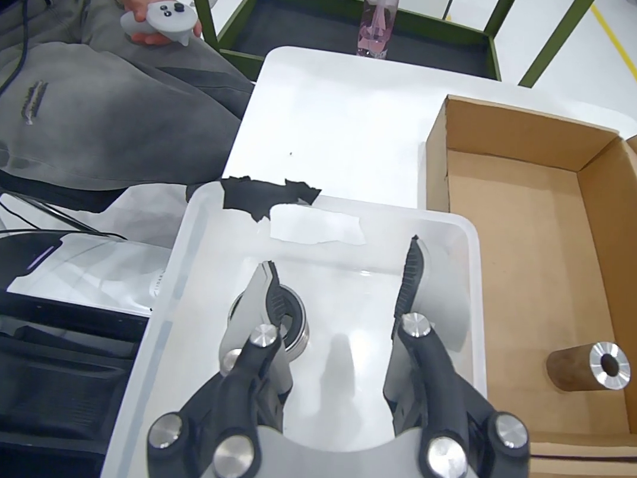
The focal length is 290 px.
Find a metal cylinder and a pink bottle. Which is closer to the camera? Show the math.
Metal cylinder: pixel (589, 367), depth ≈ 21.7 cm
Pink bottle: pixel (378, 14), depth ≈ 60.1 cm
Compare the depths: 21.7 < 60.1
Closer to the camera: metal cylinder
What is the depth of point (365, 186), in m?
0.327
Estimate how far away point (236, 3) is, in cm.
145.3
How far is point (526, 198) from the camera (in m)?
0.337
